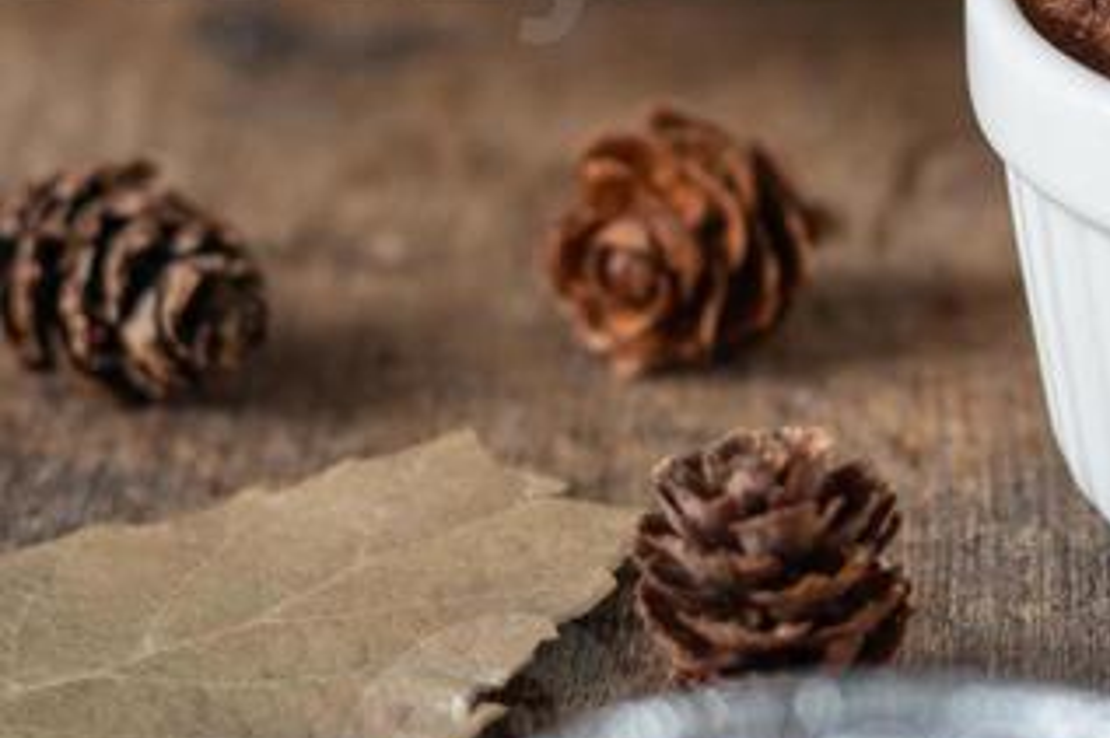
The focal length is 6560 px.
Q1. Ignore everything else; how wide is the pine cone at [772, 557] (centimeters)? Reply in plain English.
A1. The pine cone at [772, 557] has a width of 1.9 cm.

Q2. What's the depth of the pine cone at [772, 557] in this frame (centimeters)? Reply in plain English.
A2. The camera is separated from the pine cone at [772, 557] by 47.0 cm.

